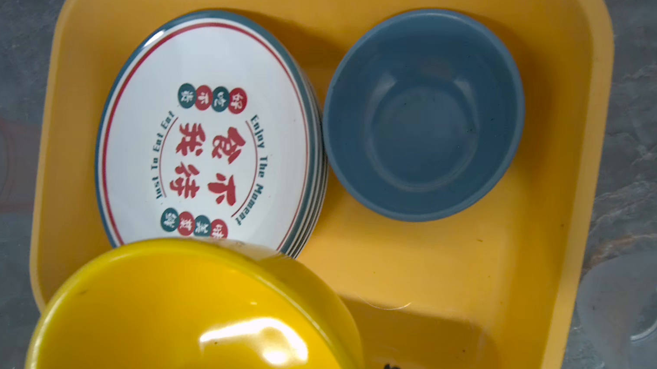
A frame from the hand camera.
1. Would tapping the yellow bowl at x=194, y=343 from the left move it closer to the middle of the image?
yes
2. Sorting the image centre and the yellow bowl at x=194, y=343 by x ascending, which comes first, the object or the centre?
the object
